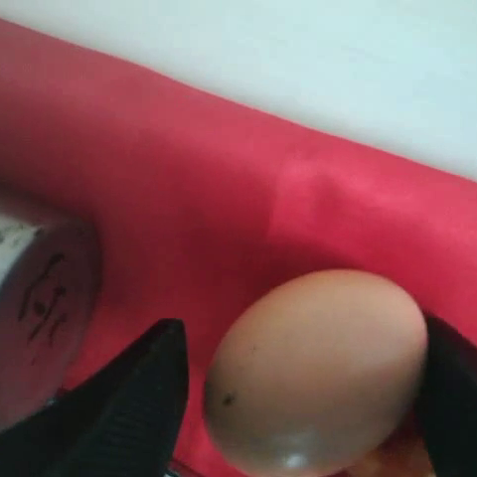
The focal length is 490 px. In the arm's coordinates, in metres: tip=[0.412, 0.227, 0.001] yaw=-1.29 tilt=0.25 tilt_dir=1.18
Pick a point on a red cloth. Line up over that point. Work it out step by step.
Red cloth: pixel (216, 199)
Spot straight below the gripper: (297, 349)
Offset right in the picture ≈ -0.024 m
Offset up in the picture ≈ 0.034 m
Picture right, in the arm's axes = (cos(yaw), sin(yaw)) = (cos(-1.29), sin(-1.29)) = (0.277, -0.961)
Picture up, in the arm's axes = (-sin(yaw), cos(yaw)) = (0.961, 0.277)
Move = offset right × picture right + offset up × picture up = -0.024 × (0.277, -0.961) + 0.034 × (0.961, 0.277) = (0.026, 0.032) m
Goal = tip + move = (0.412, 0.227) + (0.026, 0.032) = (0.438, 0.259) m
Distance to move = √(0.026² + 0.032²) = 0.041 m
Lined up before the move (within 0.02 m)? 0.041 ≥ 0.02, so no
